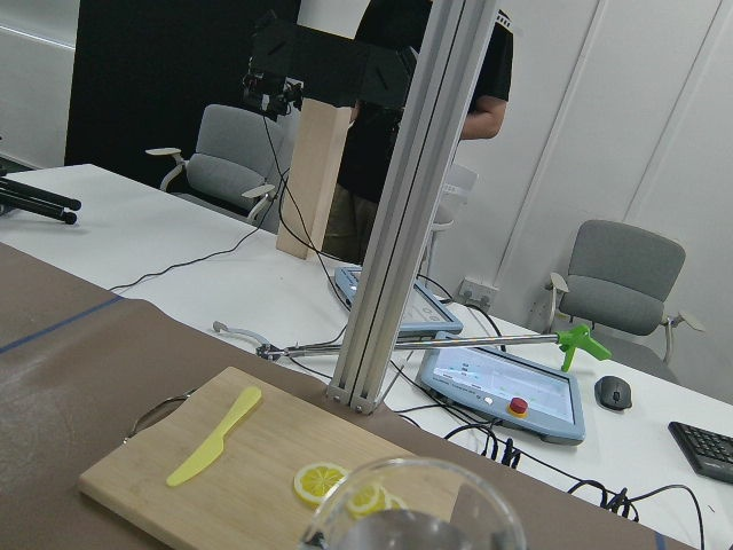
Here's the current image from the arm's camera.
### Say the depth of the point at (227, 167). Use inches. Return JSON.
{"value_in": 97.5}

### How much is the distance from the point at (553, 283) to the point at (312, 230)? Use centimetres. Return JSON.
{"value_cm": 116.2}

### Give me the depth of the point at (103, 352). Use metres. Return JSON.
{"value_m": 0.685}

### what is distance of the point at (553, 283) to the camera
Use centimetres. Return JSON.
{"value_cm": 210.2}

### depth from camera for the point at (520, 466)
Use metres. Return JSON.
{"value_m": 0.823}

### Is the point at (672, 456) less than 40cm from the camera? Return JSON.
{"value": false}

